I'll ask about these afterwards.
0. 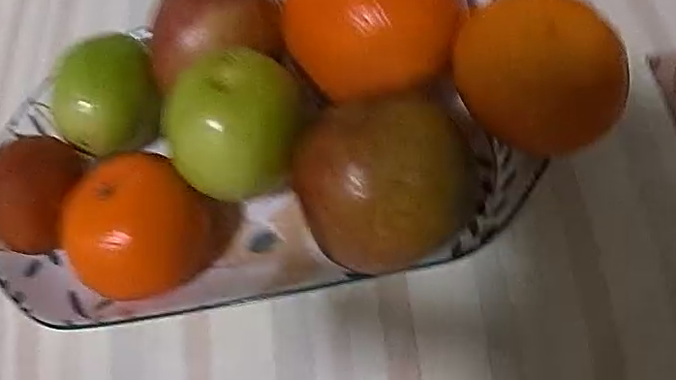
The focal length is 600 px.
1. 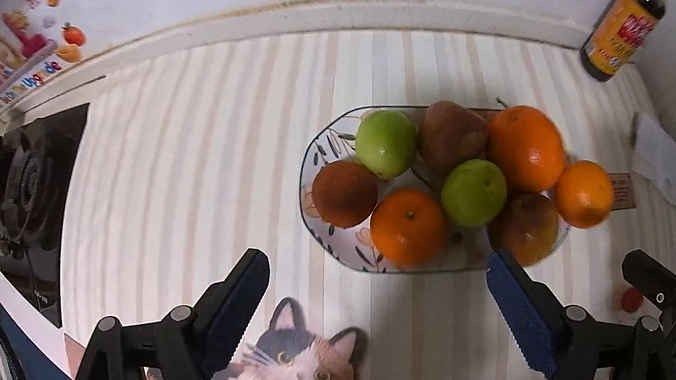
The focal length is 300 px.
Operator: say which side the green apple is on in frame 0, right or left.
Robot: Left.
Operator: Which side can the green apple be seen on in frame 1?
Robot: Right.
